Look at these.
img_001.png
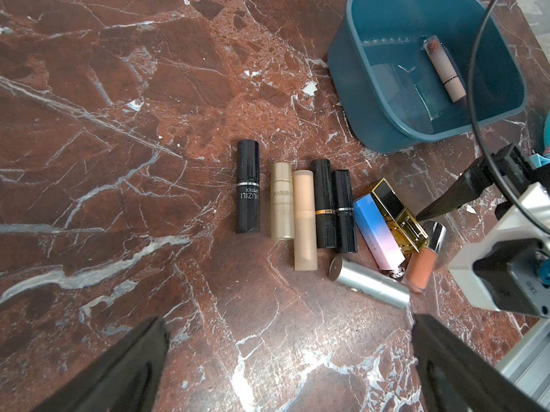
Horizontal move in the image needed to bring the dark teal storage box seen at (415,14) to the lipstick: left.
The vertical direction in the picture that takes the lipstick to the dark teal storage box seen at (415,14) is up.
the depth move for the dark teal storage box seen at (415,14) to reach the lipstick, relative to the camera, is closer
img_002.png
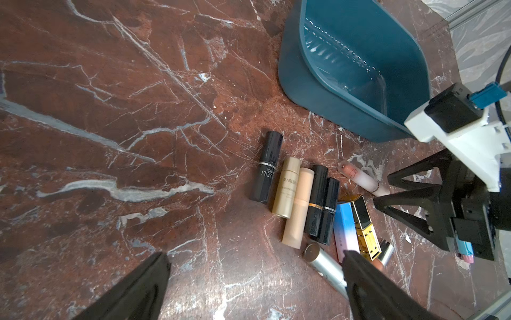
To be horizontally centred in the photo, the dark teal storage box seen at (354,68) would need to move left.
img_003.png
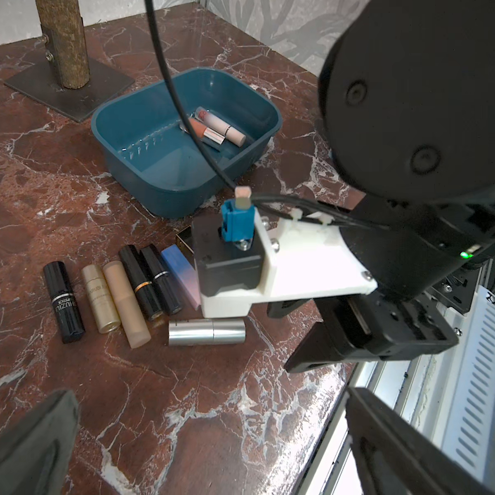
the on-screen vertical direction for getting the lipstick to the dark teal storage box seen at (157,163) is up
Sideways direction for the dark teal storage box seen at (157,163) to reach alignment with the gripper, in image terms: right.
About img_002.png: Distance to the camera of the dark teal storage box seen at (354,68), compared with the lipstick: farther.
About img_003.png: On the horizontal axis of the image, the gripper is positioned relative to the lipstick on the right.
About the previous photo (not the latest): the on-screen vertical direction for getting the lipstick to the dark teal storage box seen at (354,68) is up
